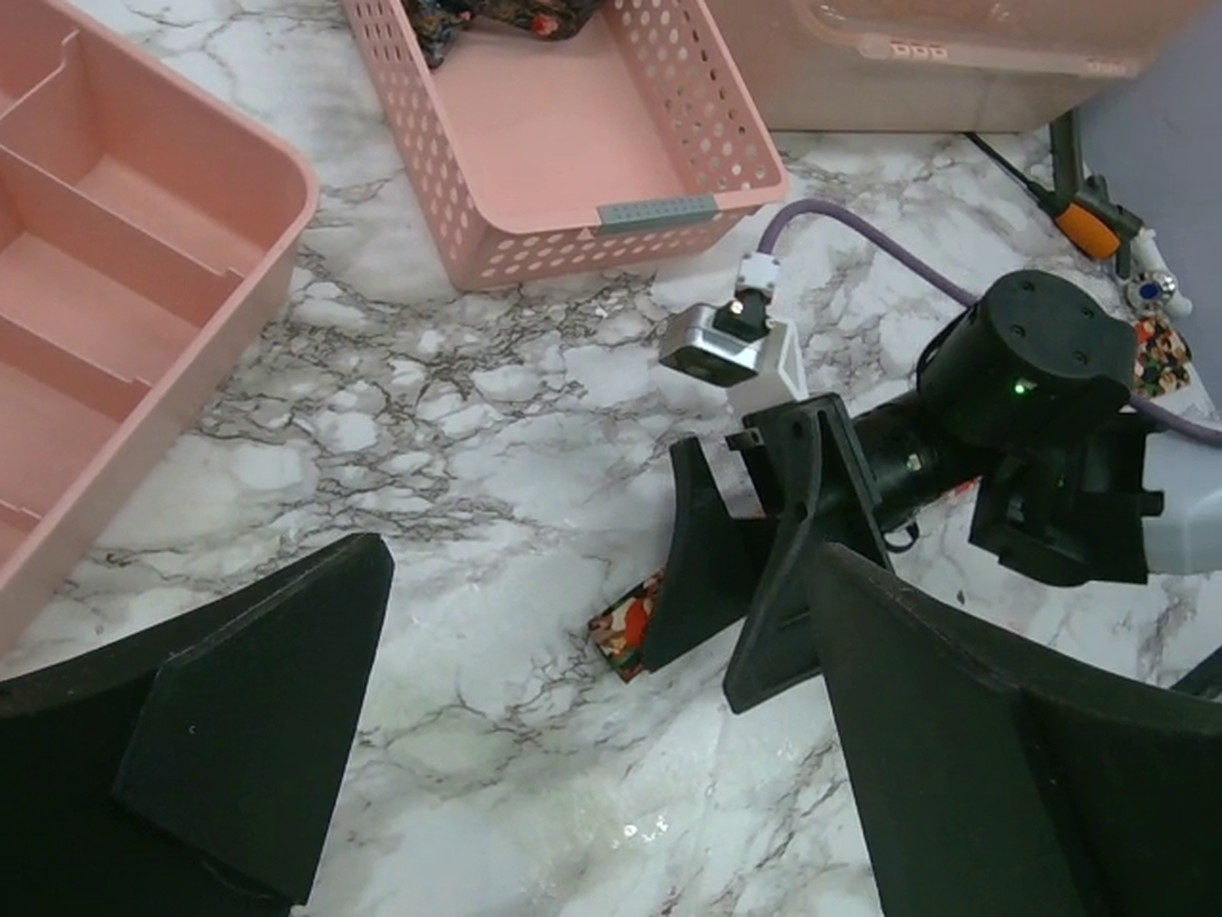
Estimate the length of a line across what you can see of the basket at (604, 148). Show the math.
Actual size: about 21.5 cm
Opposite edges: (400, 147), (742, 89)
Size in the image = sqrt((742 - 400)^2 + (147 - 89)^2) = 347 px
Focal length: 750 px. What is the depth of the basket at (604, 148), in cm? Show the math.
Distance from the camera = focal length * actual size / size in the image = 750 * 21.5 / 347 = 46.5 cm
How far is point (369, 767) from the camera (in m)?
0.342
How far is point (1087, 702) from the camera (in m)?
0.069
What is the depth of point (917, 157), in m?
0.666
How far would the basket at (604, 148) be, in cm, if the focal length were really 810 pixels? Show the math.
Distance from the camera = focal length * actual size / size in the image = 810 * 21.5 / 347 = 50.2 cm
